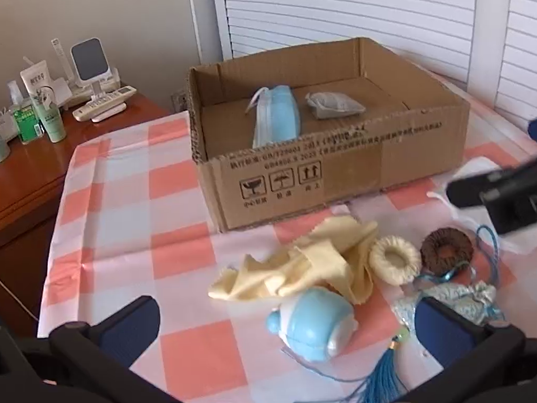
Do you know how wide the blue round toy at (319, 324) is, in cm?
4.6 centimetres.
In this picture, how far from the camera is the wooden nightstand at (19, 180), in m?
0.561 metres.
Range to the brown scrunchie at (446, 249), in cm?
30.6 centimetres.
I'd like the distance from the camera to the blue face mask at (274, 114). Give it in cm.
42.1 centimetres.
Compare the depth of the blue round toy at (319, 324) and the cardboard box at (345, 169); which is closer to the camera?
The blue round toy.
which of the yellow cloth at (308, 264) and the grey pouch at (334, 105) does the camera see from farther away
The grey pouch.
